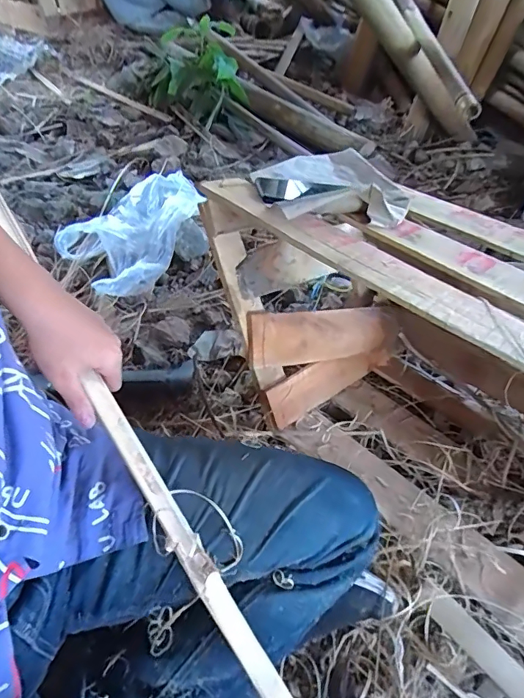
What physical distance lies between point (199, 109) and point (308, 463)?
1.324 metres

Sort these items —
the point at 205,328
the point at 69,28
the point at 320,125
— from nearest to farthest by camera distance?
the point at 205,328, the point at 320,125, the point at 69,28

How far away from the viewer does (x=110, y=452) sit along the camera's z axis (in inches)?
18.28

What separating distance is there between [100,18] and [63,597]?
209.4cm

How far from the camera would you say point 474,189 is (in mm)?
1253

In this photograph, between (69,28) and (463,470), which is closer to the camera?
(463,470)

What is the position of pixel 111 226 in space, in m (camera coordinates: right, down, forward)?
(-0.333, -0.272, 1.024)

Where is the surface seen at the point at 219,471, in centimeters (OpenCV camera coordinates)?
(-4.3, 12.5, 47.2)

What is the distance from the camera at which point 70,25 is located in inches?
70.76

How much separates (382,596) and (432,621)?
81 millimetres

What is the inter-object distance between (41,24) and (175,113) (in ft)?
2.846

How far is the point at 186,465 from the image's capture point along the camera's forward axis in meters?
0.476

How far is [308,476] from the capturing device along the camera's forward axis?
1.593ft

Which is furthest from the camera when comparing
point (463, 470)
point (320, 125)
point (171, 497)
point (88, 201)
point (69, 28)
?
point (69, 28)

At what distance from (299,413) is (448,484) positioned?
23.9cm

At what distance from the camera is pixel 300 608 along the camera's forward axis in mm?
452

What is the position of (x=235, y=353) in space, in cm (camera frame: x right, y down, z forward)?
(-4.8, 0.9, 84.8)

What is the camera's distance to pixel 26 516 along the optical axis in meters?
0.335

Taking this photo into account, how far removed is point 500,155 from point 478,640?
51.68 inches

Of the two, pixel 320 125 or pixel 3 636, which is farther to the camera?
pixel 320 125

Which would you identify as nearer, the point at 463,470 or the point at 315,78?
the point at 463,470

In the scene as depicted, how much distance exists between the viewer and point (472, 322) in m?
0.453

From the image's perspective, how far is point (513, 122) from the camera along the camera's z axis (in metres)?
1.402
